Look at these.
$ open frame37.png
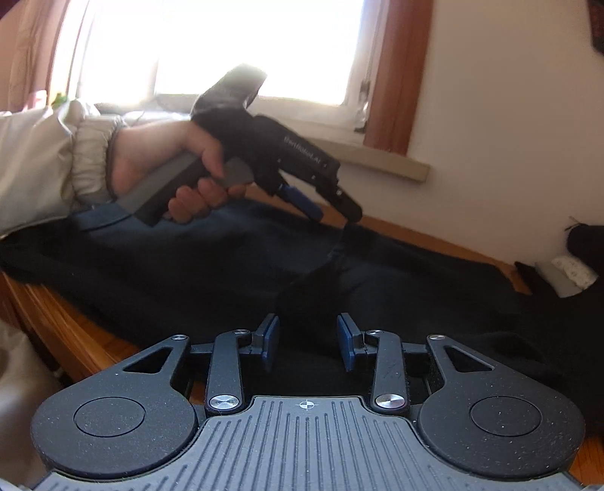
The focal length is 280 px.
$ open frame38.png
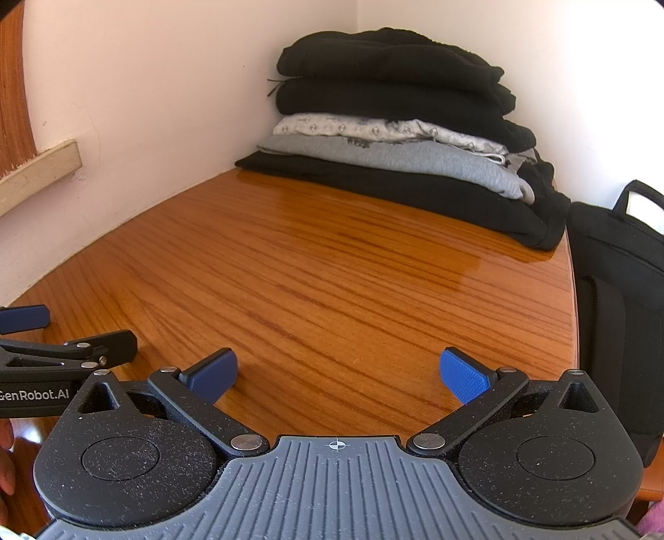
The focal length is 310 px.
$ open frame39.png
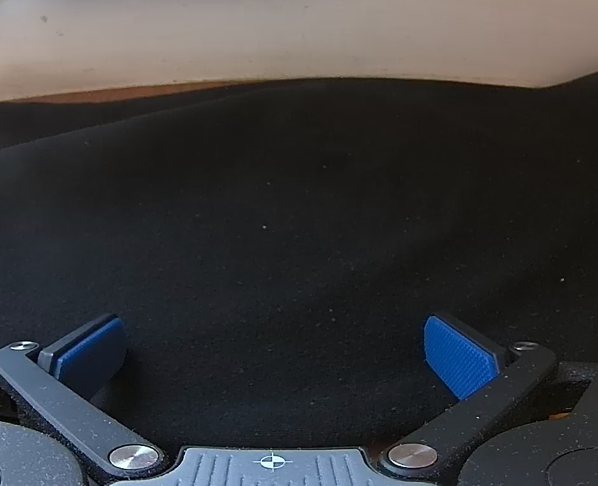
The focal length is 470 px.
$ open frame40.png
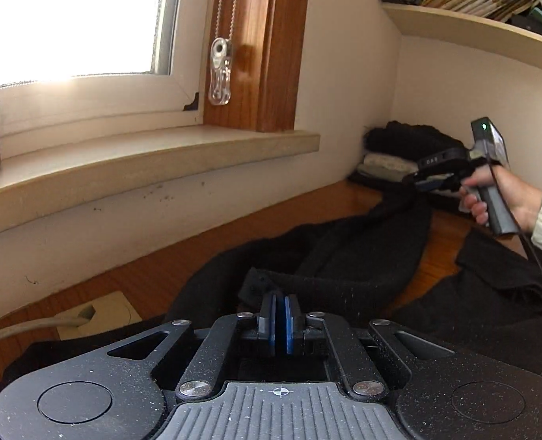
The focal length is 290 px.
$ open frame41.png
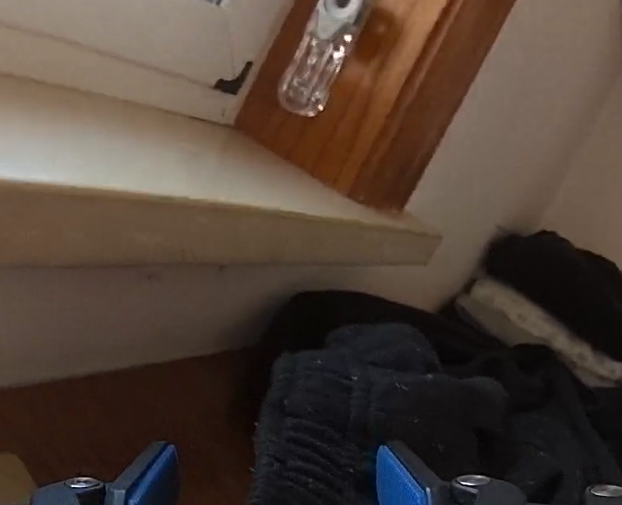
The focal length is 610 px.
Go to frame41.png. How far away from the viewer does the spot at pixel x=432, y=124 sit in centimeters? 41.0 centimeters.
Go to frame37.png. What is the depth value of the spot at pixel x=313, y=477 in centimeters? 3.6 centimeters.
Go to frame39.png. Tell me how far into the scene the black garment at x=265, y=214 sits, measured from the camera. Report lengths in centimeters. 19.9 centimeters.
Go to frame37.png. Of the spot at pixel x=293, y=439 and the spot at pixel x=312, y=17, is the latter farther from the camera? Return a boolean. True
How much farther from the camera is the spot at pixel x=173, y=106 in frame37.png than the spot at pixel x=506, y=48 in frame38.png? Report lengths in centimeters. 31.6 centimeters.
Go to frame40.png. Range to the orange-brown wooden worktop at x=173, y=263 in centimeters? 28.8 centimeters.
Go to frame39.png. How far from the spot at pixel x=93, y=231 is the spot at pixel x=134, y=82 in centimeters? 16.6 centimeters.
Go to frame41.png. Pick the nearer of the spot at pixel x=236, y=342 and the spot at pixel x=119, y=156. The spot at pixel x=119, y=156.
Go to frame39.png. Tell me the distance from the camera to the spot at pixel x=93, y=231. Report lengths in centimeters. 18.7 centimeters.
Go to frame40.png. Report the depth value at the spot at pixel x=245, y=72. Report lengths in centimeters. 35.3 centimeters.
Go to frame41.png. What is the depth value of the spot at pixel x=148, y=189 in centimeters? 20.5 centimeters.
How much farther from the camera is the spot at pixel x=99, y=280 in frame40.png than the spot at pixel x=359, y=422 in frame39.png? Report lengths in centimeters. 10.5 centimeters.
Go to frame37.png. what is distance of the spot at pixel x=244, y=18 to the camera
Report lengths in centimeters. 55.3 centimeters.
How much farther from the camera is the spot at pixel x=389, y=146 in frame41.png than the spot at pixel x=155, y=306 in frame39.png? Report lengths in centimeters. 21.7 centimeters.
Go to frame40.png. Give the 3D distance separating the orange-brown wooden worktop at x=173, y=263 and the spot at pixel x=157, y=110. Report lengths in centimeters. 20.6 centimeters.
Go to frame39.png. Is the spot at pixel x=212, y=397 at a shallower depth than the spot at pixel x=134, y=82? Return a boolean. True
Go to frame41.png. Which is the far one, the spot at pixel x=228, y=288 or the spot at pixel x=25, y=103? The spot at pixel x=228, y=288.
